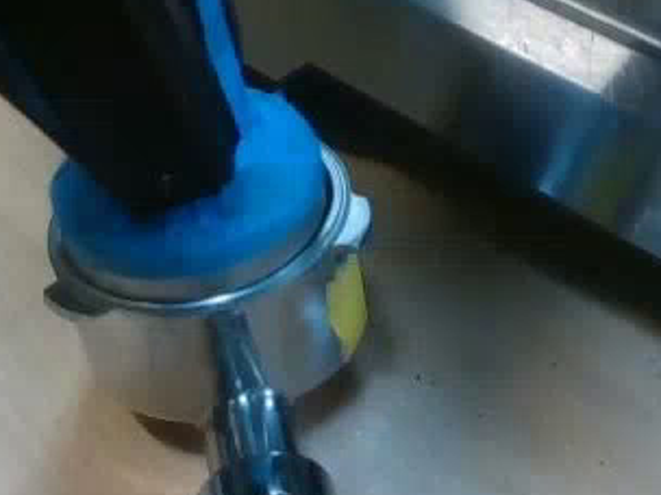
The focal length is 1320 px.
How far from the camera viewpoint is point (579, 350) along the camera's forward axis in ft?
0.909

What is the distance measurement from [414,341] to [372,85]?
0.193ft

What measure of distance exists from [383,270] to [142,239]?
82 millimetres

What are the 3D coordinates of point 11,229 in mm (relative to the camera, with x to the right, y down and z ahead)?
(-75, -4, 314)

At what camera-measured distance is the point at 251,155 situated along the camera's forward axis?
234 mm

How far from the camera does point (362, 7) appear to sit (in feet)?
0.956

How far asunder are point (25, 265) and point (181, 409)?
0.073 m

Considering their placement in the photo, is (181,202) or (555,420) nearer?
(181,202)

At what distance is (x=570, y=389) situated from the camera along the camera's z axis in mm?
269

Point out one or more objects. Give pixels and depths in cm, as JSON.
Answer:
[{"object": "metal holder", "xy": [179, 357], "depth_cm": 24.1}]

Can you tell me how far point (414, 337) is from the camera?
0.282 metres

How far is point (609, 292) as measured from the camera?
28.9 cm

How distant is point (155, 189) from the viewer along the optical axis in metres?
0.222

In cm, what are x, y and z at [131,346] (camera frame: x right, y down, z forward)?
(-3.7, 1.8, 24.3)

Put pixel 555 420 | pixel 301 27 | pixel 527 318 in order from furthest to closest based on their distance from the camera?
pixel 301 27 > pixel 527 318 > pixel 555 420

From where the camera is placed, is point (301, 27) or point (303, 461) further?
point (301, 27)

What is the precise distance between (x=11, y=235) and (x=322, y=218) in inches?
3.94

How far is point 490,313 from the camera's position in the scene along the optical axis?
286mm
